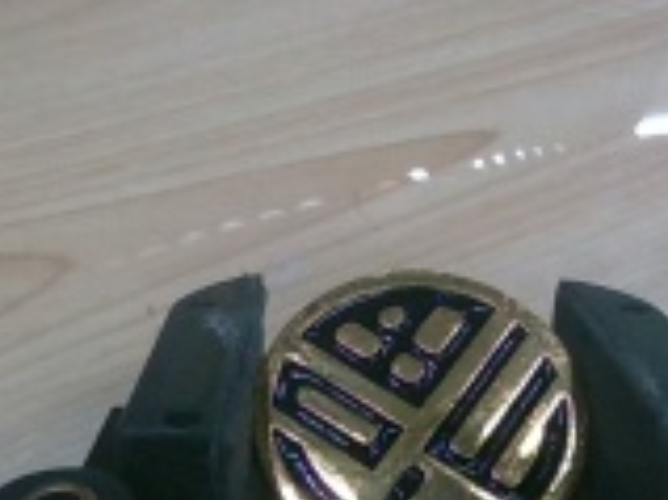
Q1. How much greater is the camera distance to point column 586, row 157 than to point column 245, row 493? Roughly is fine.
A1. about 7 cm

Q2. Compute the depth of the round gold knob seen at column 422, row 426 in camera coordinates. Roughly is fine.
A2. about 7 cm

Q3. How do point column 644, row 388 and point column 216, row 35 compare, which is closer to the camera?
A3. point column 644, row 388

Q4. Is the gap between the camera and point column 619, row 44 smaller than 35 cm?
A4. yep

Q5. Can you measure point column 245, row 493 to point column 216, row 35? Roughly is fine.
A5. about 11 cm

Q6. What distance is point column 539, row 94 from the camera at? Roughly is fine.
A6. about 16 cm

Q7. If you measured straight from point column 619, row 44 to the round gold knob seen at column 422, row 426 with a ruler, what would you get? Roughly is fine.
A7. about 12 cm

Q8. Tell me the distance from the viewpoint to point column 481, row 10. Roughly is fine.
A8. about 18 cm

